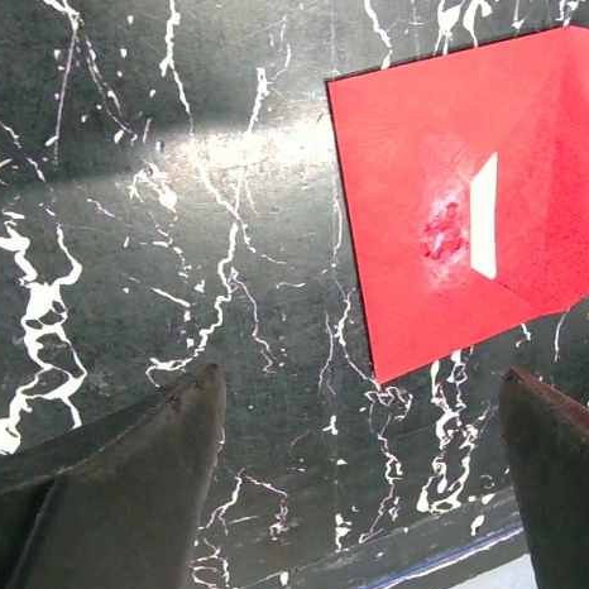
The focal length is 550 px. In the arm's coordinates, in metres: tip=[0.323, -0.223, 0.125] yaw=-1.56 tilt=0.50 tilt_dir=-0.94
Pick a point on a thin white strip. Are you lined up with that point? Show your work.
Thin white strip: pixel (484, 218)
Spot straight below the gripper: (259, 219)
Offset right in the picture ≈ 0.112 m
Offset up in the picture ≈ -0.017 m
Picture right, in the arm's axes = (cos(yaw), sin(yaw)) = (cos(-1.56), sin(-1.56)) = (0.011, -1.000)
Picture up, in the arm's axes = (-sin(yaw), cos(yaw)) = (1.000, 0.011)
Move = offset right × picture right + offset up × picture up = 0.112 × (0.011, -1.000) + (-0.017) × (1.000, 0.011) = (-0.016, -0.112) m
Target = tip + move = (0.323, -0.223) + (-0.016, -0.112) = (0.307, -0.335) m
Length of the move = √((-0.016)² + (-0.112)²) = 0.113 m
Lined up (within 0.02 m)? 0.113 ≥ 0.02, so no
